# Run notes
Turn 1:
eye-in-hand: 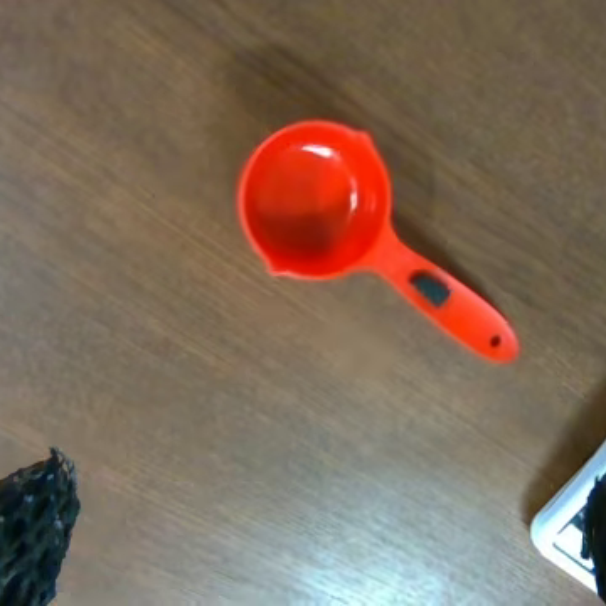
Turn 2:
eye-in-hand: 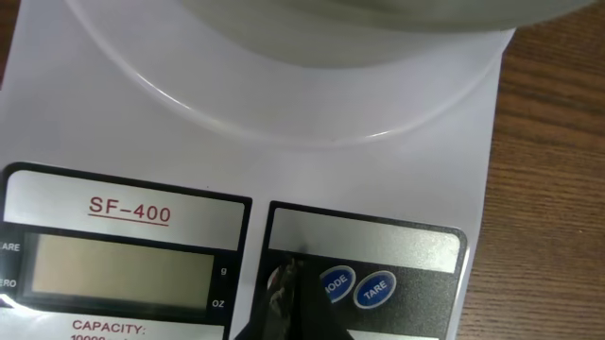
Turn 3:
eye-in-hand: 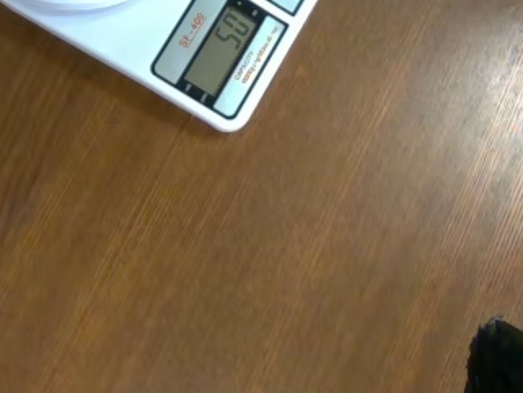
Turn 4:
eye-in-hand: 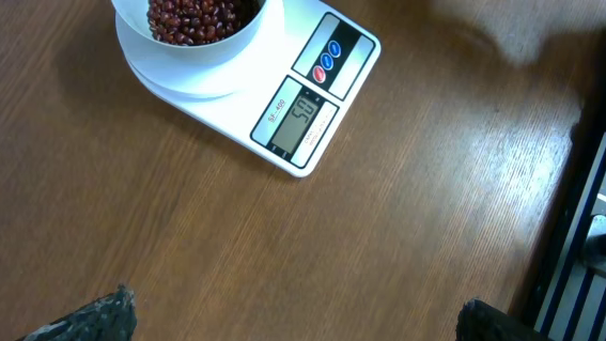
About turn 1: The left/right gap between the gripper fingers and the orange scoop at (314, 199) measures 1.1cm left.
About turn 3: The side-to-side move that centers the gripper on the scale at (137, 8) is 5.4cm left.
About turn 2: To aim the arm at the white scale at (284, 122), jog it 0.5cm left and 4.4cm up.
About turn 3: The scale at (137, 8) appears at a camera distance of 30.0cm.
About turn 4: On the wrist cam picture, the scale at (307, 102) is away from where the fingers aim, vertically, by 0.9cm up.
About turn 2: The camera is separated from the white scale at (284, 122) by 9.5cm.
